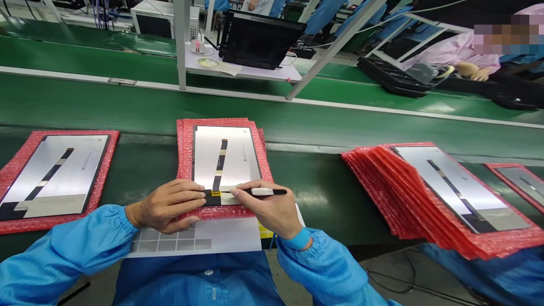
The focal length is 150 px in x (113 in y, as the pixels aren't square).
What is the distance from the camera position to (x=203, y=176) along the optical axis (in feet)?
0.947

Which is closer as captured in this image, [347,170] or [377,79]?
[347,170]

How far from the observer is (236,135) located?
0.368 m

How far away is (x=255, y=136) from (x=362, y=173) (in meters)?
0.364

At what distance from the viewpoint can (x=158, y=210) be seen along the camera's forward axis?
193 mm

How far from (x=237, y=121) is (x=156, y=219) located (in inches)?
13.01

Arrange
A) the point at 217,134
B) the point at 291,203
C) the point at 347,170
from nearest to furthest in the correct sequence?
the point at 291,203
the point at 217,134
the point at 347,170

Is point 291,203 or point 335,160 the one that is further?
point 335,160

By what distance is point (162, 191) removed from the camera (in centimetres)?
22.0

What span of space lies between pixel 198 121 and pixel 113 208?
304mm

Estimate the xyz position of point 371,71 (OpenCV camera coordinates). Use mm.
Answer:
(641, -748, 1296)

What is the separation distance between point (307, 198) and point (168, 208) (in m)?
0.370

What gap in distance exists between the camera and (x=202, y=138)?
1.065 feet

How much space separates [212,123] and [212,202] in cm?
24.3

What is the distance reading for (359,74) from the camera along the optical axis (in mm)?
1474

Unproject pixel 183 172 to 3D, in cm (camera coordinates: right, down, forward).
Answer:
(-17.6, 5.5, 27.6)

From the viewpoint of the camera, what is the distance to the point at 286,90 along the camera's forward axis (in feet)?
2.686

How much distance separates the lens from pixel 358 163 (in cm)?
58.5

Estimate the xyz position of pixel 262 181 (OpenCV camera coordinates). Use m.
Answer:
(-0.018, 0.063, 0.273)

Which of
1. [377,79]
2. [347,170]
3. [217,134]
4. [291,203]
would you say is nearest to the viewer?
[291,203]

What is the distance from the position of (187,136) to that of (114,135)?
214mm

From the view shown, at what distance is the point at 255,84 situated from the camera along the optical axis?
801 millimetres

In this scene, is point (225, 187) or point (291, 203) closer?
point (291, 203)
